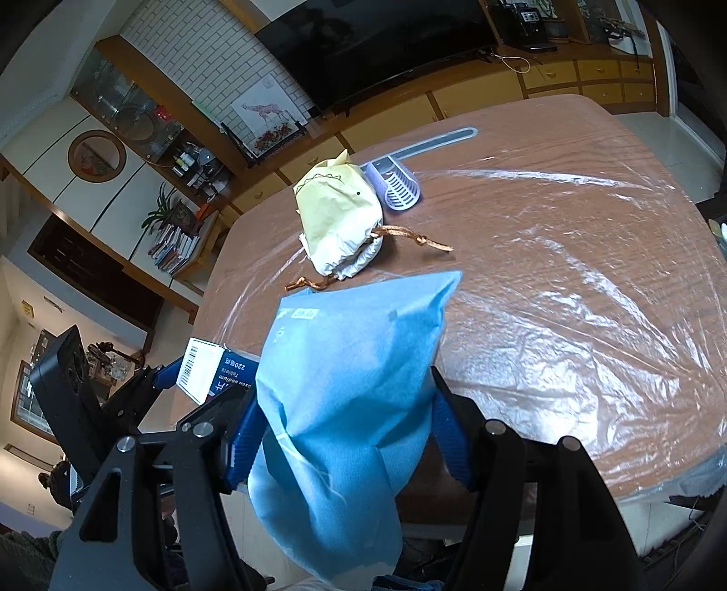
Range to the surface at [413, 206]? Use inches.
11 in
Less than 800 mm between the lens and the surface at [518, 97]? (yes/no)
No
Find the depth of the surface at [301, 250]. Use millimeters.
342 mm
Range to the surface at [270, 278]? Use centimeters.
35 cm
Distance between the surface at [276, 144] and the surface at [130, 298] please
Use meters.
2.46 m
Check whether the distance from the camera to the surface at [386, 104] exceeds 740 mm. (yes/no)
Yes
